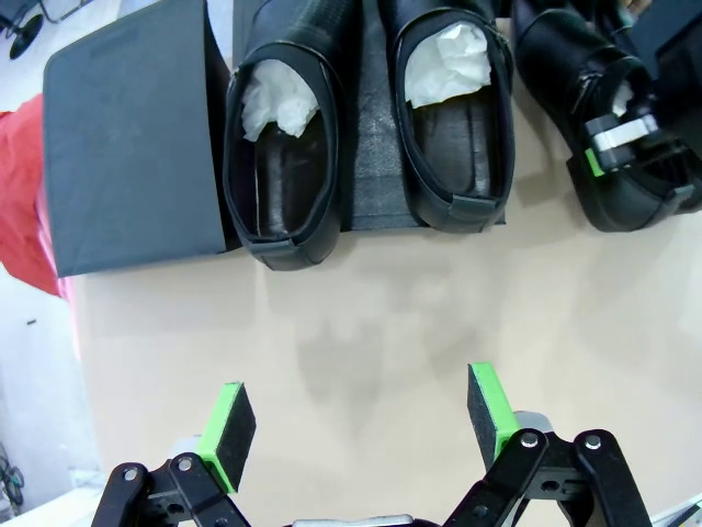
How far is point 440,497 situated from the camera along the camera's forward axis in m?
0.339

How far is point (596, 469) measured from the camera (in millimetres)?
80

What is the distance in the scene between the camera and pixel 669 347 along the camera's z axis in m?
0.321

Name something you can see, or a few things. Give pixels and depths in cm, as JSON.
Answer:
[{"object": "stand", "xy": [125, 142], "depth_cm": 31.2}]

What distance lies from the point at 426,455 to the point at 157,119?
39.4 centimetres

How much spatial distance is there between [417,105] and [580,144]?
6.08 inches

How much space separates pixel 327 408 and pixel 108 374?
0.868ft

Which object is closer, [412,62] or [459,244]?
[412,62]

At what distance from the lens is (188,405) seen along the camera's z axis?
0.377m

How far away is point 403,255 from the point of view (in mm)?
364

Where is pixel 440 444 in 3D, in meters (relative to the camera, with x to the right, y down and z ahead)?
(0.081, 0.164, 0.345)

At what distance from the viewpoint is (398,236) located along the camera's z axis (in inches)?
14.40

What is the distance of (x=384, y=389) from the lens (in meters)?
0.356

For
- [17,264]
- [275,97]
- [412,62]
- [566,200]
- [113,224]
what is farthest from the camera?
[17,264]

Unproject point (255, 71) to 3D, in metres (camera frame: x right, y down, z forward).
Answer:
(-0.060, -0.120, 0.216)

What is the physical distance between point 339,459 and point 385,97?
0.326 meters

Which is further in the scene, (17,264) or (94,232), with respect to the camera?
(17,264)

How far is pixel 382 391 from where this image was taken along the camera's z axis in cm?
35.6
